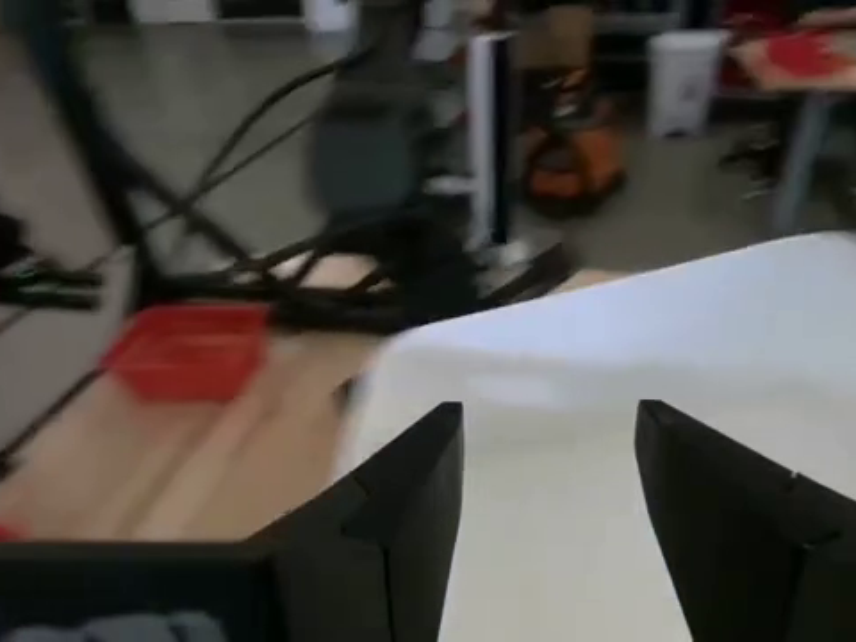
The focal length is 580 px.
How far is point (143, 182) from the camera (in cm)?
65.0
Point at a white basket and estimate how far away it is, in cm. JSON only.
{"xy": [687, 52], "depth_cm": 314.0}
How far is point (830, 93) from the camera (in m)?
2.299
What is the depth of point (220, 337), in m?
0.695
